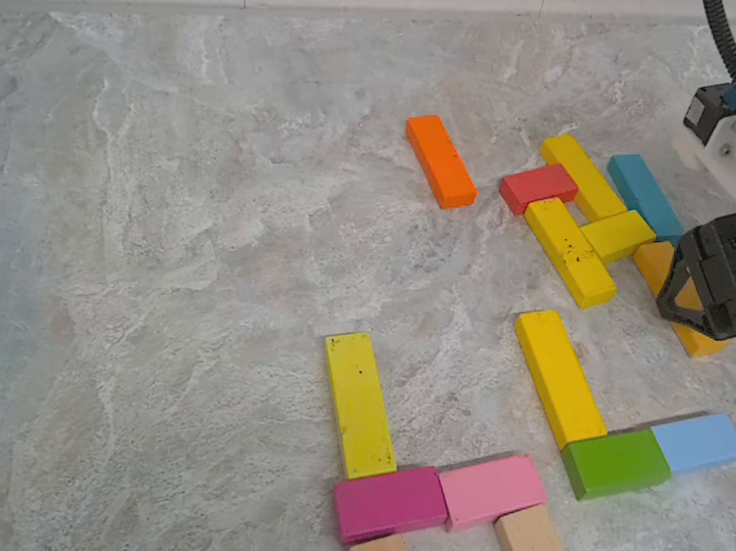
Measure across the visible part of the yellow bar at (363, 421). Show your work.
Actual size ≈ 8.2 cm
Edges: (349, 333), (372, 475)
Apparent size = √((372 - 349)² + (475 - 333)²) = 144 px
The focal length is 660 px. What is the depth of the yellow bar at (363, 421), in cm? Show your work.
Depth = focal length · actual size / apparent size = 660 · 8.2 / 144 = 37.6 cm
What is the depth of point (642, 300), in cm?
48.8
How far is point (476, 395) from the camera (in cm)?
41.7
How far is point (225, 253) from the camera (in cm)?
44.1
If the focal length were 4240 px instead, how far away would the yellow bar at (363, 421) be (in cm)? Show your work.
Depth = focal length · actual size / apparent size = 4240 · 8.2 / 144 = 241.4 cm
